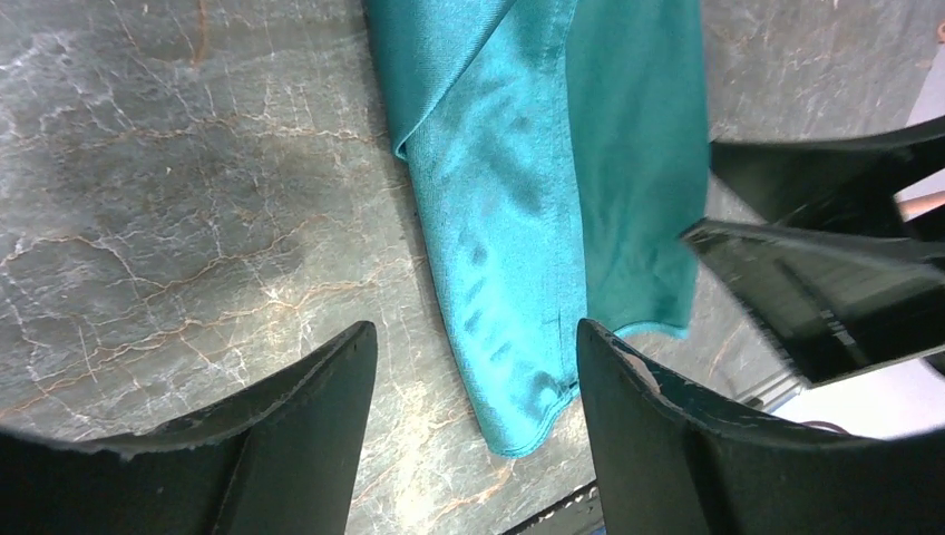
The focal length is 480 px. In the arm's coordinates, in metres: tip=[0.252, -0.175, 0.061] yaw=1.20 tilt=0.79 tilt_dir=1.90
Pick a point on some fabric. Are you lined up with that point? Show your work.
Fabric: at (543, 89)
Going straight down, the gripper lands at: (390, 274)
Offset right in the image ≈ 0.070 m
Offset up in the image ≈ 0.066 m
Image right, in the arm's axes = (cos(yaw), sin(yaw)) = (cos(1.20), sin(1.20)) = (0.362, 0.932)
Image up, in the arm's axes = (-sin(yaw), cos(yaw)) = (-0.932, 0.362)
Move = offset right · image right + offset up · image up = 0.070 · (0.362, 0.932) + 0.066 · (-0.932, 0.362) = (-0.036, 0.089) m
New position = tip + move = (0.252, -0.175) + (-0.036, 0.089) = (0.216, -0.086) m
Length of the move = √((-0.036)² + 0.089²) = 0.096 m
Lined up (within 0.02 m)? 0.096 ≥ 0.02, so no
